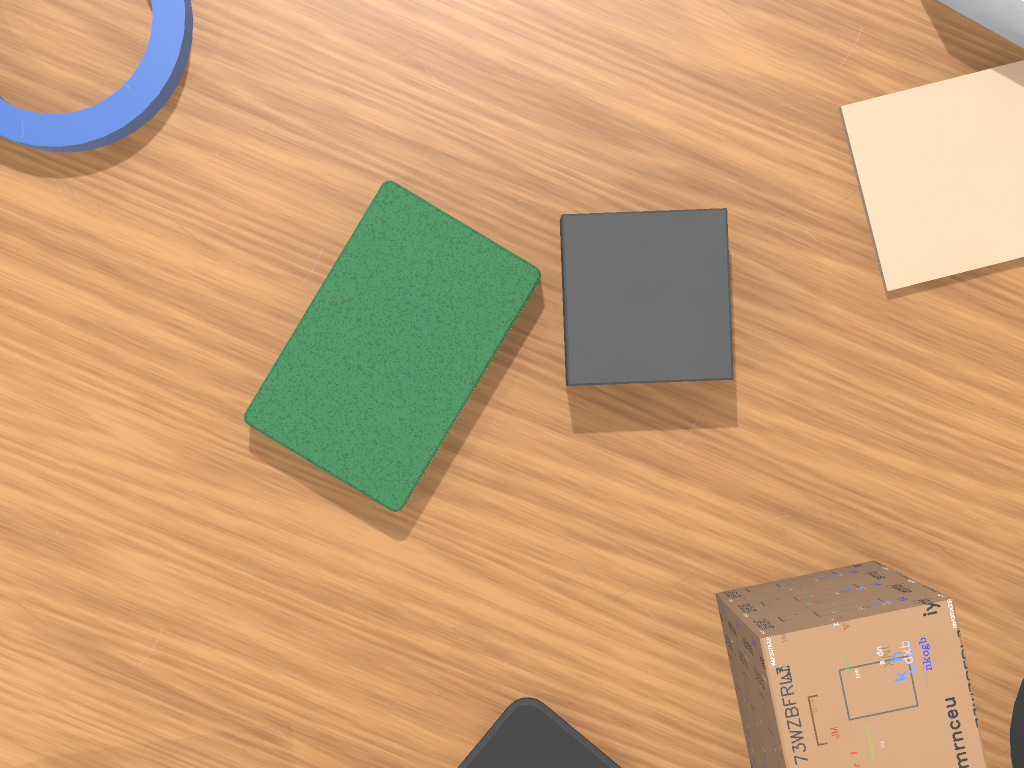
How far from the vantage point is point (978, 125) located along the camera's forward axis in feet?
3.163

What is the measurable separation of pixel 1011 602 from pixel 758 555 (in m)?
0.101

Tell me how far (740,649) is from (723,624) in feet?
0.215

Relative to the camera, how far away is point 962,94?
964mm

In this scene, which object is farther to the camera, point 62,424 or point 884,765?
point 62,424

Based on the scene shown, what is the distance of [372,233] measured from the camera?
0.946 m

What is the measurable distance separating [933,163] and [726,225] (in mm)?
92

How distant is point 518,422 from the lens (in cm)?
97.1

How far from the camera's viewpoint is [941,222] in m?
0.964

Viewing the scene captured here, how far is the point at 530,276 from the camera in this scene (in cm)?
94.6

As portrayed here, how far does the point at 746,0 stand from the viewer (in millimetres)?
971

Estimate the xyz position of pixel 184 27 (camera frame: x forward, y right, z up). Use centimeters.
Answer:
(94.8, -12.5, 13.6)

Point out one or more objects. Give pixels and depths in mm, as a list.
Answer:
- sponge (392, 346): 946 mm

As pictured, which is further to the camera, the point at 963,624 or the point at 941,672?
the point at 963,624

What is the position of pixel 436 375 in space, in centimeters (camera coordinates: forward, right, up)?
(94.6, -2.9, 0.3)

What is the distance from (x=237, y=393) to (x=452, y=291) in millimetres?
97

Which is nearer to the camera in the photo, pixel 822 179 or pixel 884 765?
pixel 884 765

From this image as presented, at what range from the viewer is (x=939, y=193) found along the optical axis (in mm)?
964
